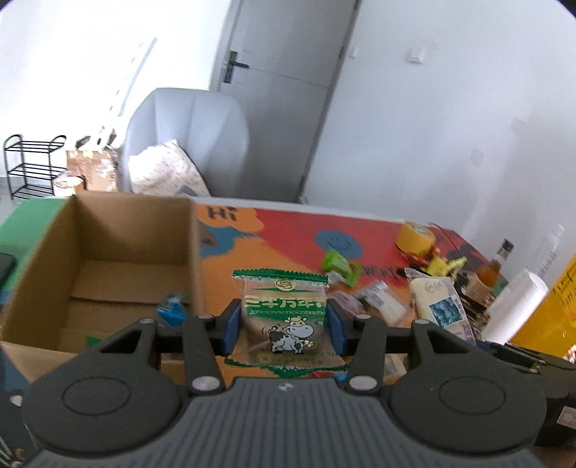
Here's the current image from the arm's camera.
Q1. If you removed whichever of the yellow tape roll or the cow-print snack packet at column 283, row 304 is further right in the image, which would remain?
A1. The cow-print snack packet.

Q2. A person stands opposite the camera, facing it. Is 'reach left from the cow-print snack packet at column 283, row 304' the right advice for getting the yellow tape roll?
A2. Yes.

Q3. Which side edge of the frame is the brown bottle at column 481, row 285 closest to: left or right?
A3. Right.

